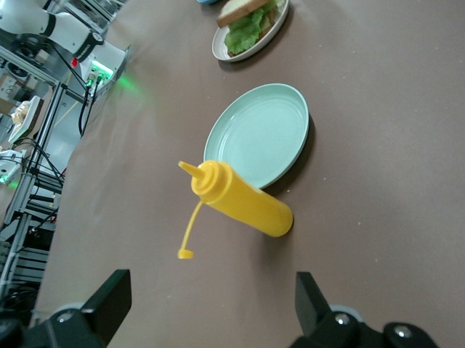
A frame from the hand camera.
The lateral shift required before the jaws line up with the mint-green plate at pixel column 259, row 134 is 5.4 centimetres right.
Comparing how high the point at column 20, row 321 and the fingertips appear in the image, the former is lower.
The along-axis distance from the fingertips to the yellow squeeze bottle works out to 11.1 centimetres.
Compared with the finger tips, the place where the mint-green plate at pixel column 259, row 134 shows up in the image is higher.
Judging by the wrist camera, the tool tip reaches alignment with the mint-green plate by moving up.
